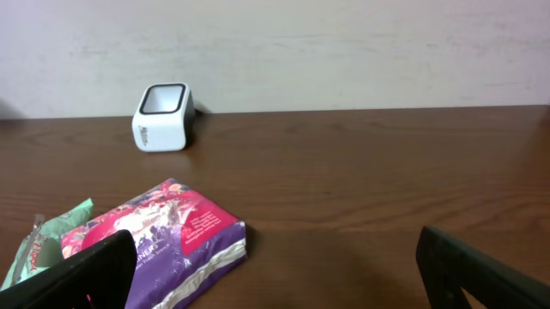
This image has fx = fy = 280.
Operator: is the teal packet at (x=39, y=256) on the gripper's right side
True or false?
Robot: false
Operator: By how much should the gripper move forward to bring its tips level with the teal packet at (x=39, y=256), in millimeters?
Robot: The teal packet at (x=39, y=256): 113 millimeters.
